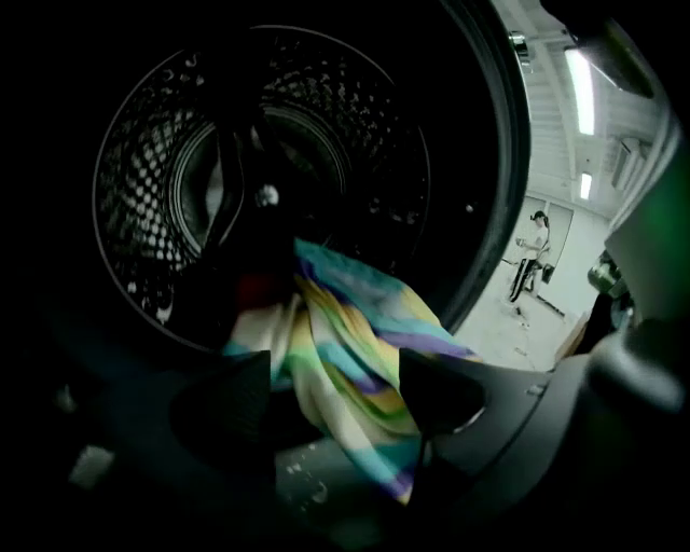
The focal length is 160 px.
Measured in 3D, the distance from the striped garment located at (346, 345) to the surface at (373, 155) is 40.1 centimetres.
In camera coordinates, the surface at (473, 301) has a depth of 21.0 centimetres.
distance from the surface at (363, 126) to the surface at (473, 301) is roughly 40.6 centimetres
The depth at the surface at (373, 155) is 32.9 centimetres.
The striped garment located at (346, 345) sits 11.1 centimetres from the camera.
The image puts the surface at (469, 206) at a depth of 13.8 centimetres.
Out of the surface at (363, 126) and the surface at (477, 317), the one further from the camera is the surface at (477, 317).
